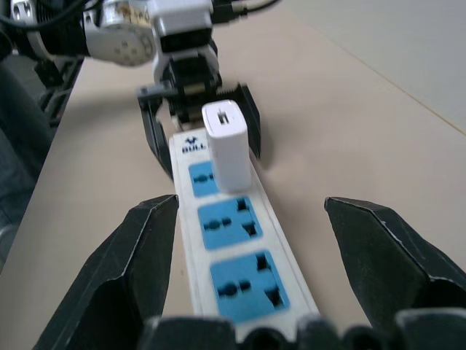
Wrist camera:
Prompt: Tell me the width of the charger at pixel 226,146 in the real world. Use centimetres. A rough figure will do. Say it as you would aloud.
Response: Two centimetres.

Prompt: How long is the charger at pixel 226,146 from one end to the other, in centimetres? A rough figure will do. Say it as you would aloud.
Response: Six centimetres.

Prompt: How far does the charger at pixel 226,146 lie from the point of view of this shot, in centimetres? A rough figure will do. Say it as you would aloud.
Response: Sixteen centimetres.

